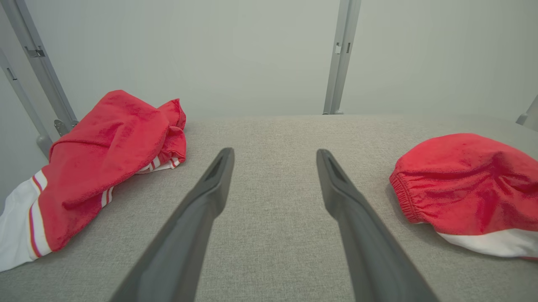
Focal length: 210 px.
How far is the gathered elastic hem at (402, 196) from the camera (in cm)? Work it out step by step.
Actual span ≈ 6.4 cm
Opposite edges: (392, 173), (415, 223)
Span in the image = sqrt((415 - 392)^2 + (223 - 173)^2) = 55 px
Distance from the camera = focal length * actual span / span in the image = 210 * 6.4 / 55 = 24.4 cm
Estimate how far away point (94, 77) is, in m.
0.706
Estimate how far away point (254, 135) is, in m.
0.409
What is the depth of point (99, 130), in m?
0.287
